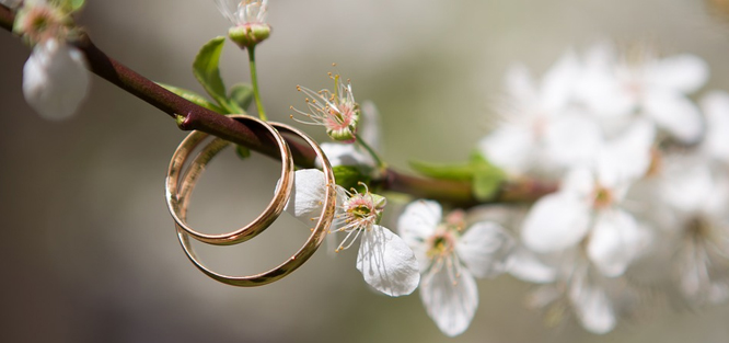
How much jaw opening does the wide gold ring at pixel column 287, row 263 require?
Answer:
About 0.021 meters, judging by the image.
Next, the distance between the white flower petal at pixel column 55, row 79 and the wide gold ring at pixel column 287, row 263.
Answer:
Around 0.037 meters.
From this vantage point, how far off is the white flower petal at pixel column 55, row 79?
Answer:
0.104 meters or so.
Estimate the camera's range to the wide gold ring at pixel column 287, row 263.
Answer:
Roughly 0.108 meters from the viewpoint.
